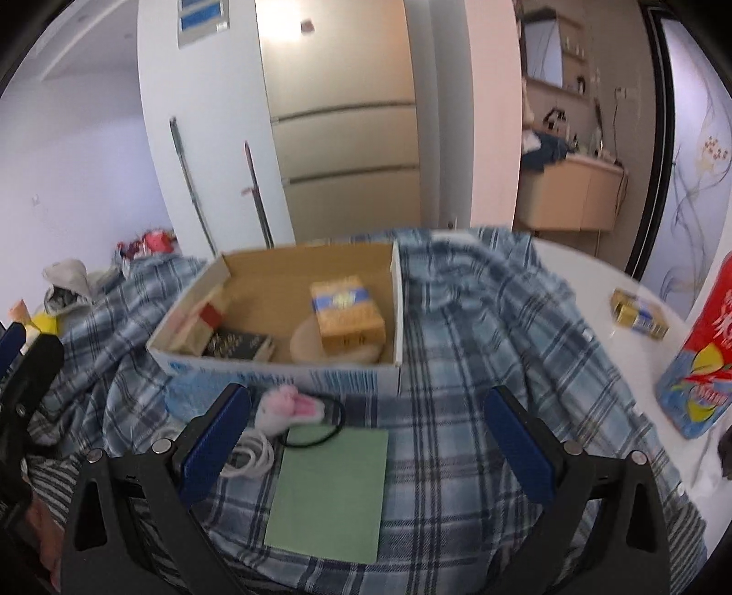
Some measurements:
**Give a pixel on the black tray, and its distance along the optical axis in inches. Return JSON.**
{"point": null, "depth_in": null}

**distance camera the surface at (x=307, y=89)
Report lengths in inches. Return JSON.**
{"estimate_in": 29.0}

**Can you estimate how far the surface at (x=299, y=269) is from the green card @ (x=331, y=490)? Report lengths in inches. Return JSON.**
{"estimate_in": 10.6}

**Point to any worktop, then give the depth in inches. Return JSON.**
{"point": [590, 274], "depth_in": 12.5}

